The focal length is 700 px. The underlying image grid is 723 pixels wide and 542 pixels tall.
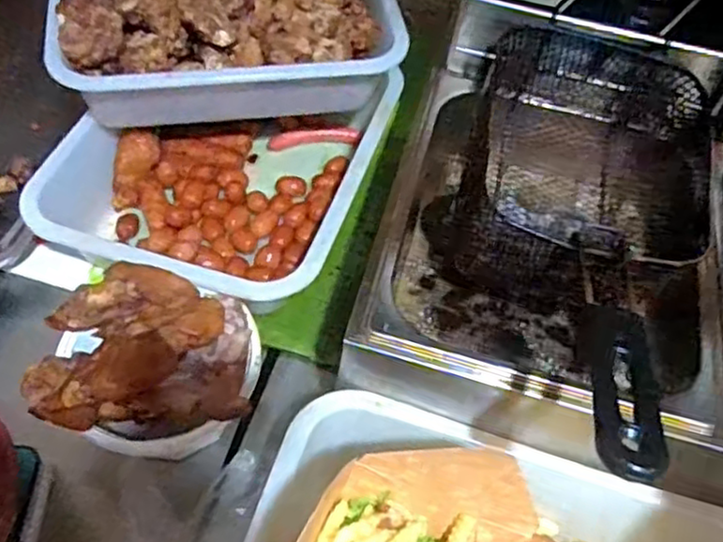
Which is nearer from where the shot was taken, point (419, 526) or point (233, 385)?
point (419, 526)

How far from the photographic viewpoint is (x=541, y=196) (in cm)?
69.9

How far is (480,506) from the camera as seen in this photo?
506 millimetres

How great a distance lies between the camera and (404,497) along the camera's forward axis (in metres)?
0.509

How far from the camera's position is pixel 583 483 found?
57.1cm

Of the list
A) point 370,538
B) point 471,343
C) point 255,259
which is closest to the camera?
point 370,538

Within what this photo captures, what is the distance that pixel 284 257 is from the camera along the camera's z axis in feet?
2.372

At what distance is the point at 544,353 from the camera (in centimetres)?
62.4

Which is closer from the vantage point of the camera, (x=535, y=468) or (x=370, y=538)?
(x=370, y=538)

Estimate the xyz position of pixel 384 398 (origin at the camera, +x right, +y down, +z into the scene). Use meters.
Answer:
(0.019, 0.104, 0.570)

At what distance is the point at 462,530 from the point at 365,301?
0.601ft

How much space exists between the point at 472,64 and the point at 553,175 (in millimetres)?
141

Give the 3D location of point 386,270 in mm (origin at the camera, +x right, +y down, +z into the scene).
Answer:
(20, 0, 559)

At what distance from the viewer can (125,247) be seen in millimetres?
693

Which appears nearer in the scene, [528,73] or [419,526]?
[419,526]

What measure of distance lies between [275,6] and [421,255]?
0.302 meters

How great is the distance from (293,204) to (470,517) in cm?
39.0

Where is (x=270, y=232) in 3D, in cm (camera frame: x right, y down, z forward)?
(-9.8, -4.2, 74.3)

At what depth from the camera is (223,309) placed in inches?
22.57

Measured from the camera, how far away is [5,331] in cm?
70.4

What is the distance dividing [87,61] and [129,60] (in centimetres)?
4.1

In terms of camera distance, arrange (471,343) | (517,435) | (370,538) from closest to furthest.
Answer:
(370,538) → (517,435) → (471,343)

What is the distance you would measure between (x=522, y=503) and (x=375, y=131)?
40.4 centimetres
